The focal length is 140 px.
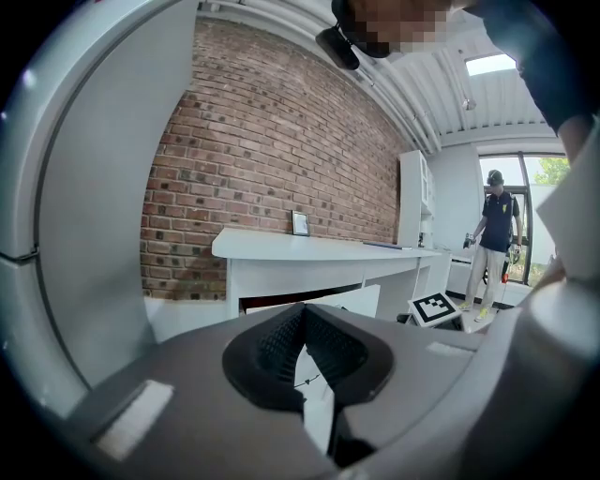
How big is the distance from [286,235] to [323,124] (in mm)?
874

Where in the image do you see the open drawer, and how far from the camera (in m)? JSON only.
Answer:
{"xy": [361, 301], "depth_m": 0.274}

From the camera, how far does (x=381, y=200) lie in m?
1.31

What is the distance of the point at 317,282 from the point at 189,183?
69.7cm

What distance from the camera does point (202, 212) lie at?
1.896ft

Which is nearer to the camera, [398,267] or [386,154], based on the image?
[398,267]

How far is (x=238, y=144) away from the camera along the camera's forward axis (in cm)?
62.2

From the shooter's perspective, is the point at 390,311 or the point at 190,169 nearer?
the point at 190,169

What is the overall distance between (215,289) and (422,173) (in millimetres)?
2145

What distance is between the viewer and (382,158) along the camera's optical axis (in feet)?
4.26

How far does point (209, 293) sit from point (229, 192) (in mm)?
521

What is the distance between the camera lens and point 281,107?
705mm

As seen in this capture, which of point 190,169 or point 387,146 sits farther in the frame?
point 387,146

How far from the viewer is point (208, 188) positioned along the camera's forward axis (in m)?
0.58

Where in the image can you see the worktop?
(308,247)

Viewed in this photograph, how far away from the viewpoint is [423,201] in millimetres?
1251

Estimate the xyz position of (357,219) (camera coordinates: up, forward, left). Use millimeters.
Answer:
(135, 1130, -466)

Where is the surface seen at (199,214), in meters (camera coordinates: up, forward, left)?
(0.102, 0.570, 0.480)

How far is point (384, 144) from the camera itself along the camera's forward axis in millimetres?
1313
